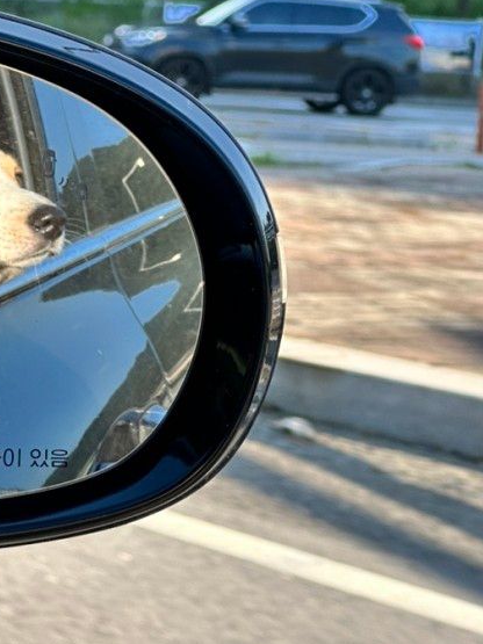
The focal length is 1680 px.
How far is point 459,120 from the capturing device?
2631 centimetres

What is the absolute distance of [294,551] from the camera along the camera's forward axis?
13.4 feet

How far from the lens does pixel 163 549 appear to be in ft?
13.1

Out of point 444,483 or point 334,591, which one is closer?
point 334,591

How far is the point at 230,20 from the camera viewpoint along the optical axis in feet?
86.3

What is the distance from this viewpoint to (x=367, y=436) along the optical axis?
212 inches

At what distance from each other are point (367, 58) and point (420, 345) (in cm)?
2050

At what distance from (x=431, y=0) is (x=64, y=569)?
38504mm

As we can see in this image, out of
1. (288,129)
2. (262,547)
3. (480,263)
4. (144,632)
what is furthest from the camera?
(288,129)

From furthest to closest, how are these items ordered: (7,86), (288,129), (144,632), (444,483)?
(288,129) > (444,483) > (144,632) > (7,86)

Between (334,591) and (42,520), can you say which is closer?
(42,520)

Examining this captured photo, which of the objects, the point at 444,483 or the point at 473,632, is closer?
the point at 473,632

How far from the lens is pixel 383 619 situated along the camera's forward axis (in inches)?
142

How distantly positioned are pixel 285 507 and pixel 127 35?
2181 cm

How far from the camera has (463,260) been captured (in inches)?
336

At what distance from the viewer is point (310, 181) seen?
41.2 feet

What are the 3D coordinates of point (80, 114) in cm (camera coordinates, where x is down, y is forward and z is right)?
(-17, 134, -13)

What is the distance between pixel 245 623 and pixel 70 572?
0.46 meters

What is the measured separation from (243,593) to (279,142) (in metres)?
14.9

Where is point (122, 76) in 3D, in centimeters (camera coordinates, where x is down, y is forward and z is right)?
(-19, 131, -9)

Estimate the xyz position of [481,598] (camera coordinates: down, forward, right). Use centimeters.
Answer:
(62, 383, 54)

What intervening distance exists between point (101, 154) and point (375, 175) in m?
12.0

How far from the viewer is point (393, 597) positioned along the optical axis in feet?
12.4
